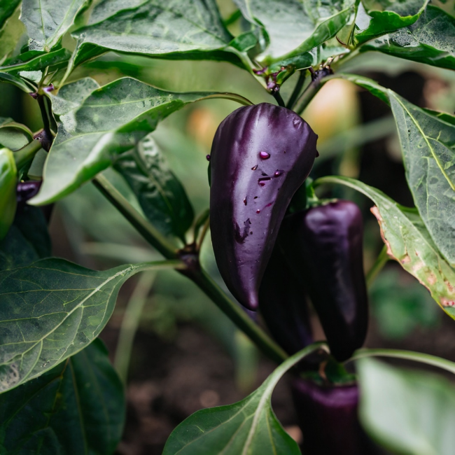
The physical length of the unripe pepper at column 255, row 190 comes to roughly 3 in.
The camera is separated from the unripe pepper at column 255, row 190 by 12 in.
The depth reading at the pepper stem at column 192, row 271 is 15 in.
